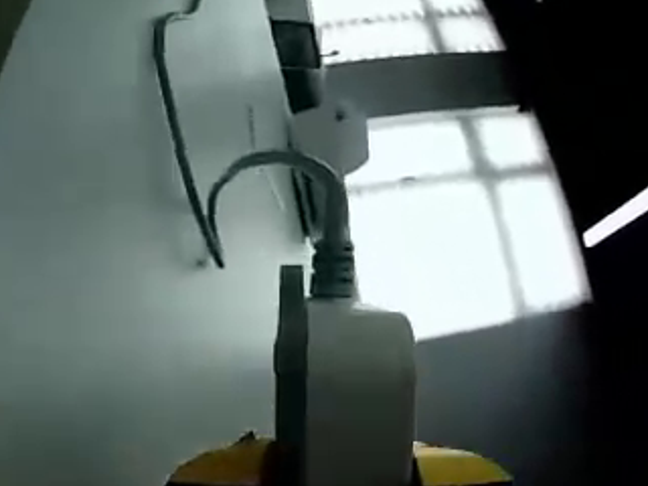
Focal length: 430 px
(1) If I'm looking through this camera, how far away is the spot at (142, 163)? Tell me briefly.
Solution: 17.7 cm or so.
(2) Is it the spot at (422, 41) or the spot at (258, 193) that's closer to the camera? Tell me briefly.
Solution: It looks like the spot at (258, 193) is nearer.
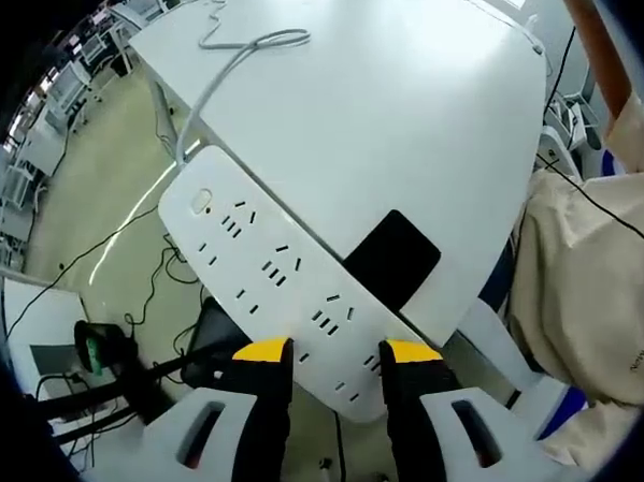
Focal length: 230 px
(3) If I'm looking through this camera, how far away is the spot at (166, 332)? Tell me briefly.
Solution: 82.4 cm or so.
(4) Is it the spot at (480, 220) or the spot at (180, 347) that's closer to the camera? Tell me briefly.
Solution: It looks like the spot at (480, 220) is nearer.
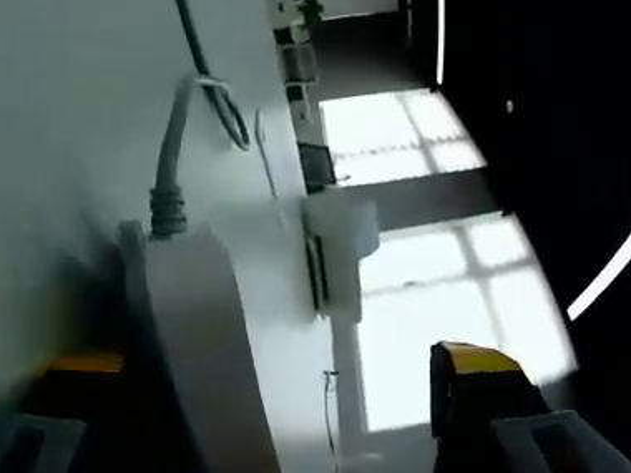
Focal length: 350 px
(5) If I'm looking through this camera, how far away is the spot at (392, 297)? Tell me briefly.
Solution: 273.3 cm or so.
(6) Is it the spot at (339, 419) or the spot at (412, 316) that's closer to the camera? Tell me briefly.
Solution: It looks like the spot at (339, 419) is nearer.
